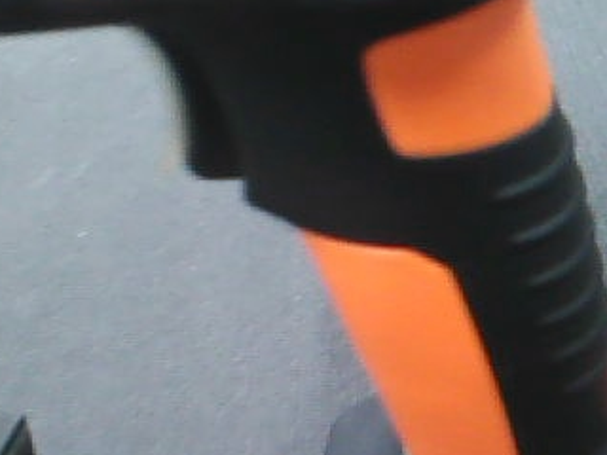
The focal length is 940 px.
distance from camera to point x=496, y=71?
12.3 centimeters
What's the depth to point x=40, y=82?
46.9 centimeters
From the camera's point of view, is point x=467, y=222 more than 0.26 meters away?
No
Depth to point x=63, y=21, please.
10.7 centimeters
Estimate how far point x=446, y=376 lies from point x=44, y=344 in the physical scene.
18.7 centimeters
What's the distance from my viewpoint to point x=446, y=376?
15.5 centimeters
